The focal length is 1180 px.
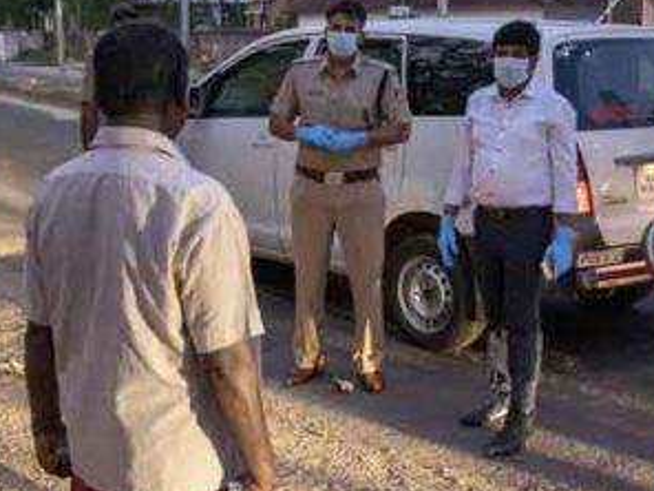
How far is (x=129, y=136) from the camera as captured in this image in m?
2.43

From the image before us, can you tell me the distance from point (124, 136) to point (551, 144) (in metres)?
2.84

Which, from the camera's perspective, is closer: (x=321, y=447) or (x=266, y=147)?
(x=321, y=447)

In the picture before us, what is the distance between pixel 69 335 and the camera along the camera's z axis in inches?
99.8

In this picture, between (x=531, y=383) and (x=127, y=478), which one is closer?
(x=127, y=478)

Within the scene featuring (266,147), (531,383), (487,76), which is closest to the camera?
(531,383)

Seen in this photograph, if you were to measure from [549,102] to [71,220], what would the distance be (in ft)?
9.78

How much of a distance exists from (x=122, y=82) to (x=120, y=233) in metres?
0.31

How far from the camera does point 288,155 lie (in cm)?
732

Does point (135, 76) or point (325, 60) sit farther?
point (325, 60)

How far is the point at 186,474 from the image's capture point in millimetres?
2483

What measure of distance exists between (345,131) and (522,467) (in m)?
1.87

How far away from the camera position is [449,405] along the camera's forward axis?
577cm

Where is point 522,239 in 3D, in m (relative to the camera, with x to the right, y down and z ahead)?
(0.83, -0.02, 4.96)

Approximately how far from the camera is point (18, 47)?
6376cm

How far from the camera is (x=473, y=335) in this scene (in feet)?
21.3

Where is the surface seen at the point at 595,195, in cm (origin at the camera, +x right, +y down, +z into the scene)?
(136, -25, 593)

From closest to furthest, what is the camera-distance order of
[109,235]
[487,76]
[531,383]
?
[109,235] < [531,383] < [487,76]

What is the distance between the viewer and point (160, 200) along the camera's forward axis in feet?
7.69

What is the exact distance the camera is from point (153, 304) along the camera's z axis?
2.39 m

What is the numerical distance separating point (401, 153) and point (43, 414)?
13.5 feet

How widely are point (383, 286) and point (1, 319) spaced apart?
247cm

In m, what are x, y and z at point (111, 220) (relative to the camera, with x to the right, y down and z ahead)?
(-0.43, -0.05, 2.37)
